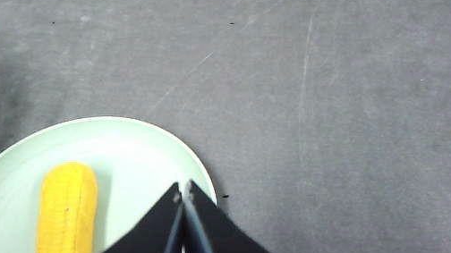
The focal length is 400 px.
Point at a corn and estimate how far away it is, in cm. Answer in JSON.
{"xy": [68, 202], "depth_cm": 29.0}
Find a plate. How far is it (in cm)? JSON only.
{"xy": [136, 159], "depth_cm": 35.5}
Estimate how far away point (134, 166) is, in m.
0.35
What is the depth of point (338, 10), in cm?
50.8
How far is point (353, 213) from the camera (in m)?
0.32
